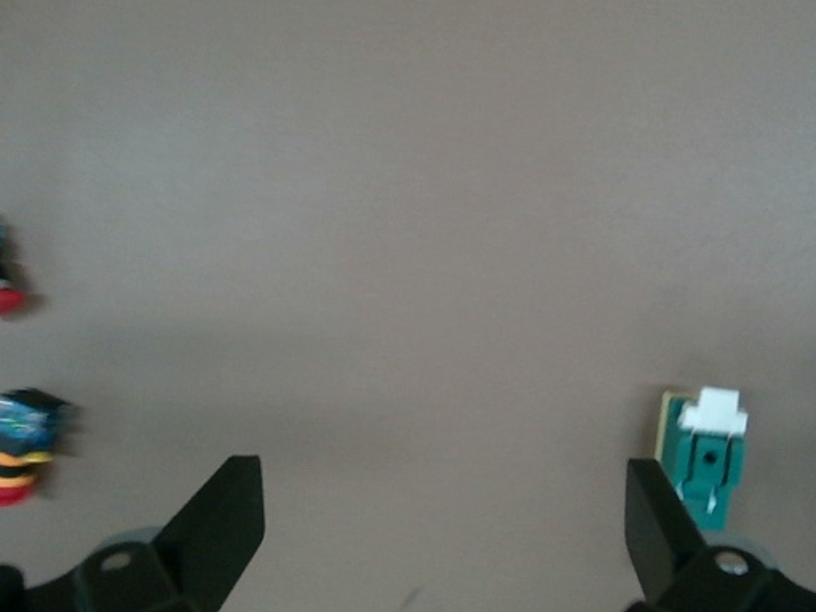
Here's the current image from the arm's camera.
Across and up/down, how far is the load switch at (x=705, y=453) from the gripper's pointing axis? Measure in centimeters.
To center the load switch at (x=705, y=453) on the tool axis, the gripper moves 14.9 cm to the right and 7.8 cm down.
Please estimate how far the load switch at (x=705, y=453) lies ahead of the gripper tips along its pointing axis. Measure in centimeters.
21.4 cm in the pointing direction.
